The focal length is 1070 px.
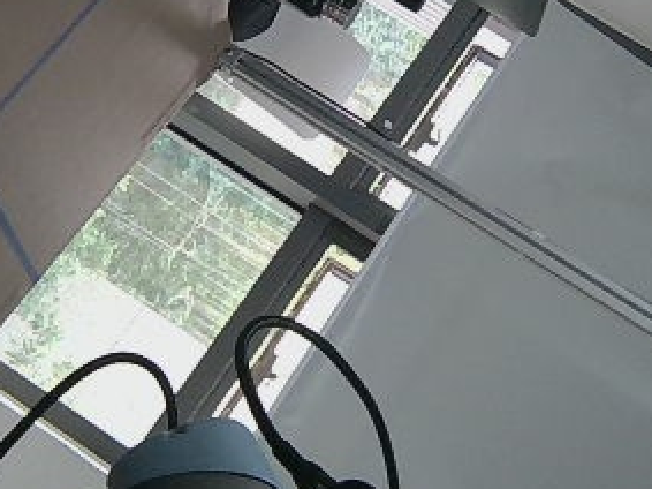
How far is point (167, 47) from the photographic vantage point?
122.4 cm

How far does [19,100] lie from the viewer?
3.234 feet

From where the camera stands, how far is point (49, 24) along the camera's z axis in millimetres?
946

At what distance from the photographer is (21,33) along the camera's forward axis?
0.912 m

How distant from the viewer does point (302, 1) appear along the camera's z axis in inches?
54.82

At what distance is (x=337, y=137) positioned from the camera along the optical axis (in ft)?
4.576

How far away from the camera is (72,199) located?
1263 millimetres

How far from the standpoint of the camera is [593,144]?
9.439ft
